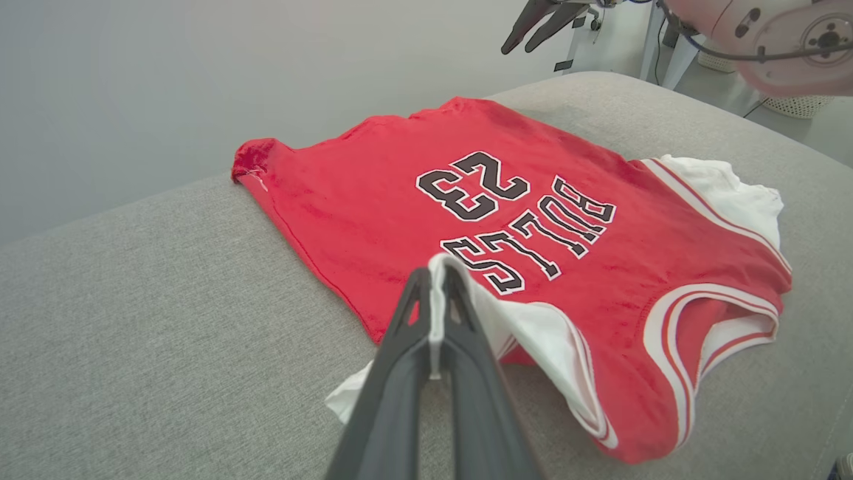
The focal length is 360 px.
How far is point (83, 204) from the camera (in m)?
0.51
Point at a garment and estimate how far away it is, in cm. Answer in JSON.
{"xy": [616, 249], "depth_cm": 28.6}
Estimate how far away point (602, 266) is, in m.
0.27
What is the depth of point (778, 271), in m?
0.28
